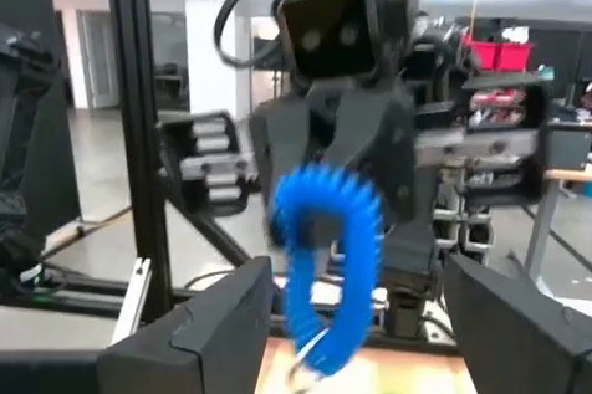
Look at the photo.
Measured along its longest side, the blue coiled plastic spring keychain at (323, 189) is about 65 millimeters.
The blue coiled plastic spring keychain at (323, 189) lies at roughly 118 millimeters from the camera.
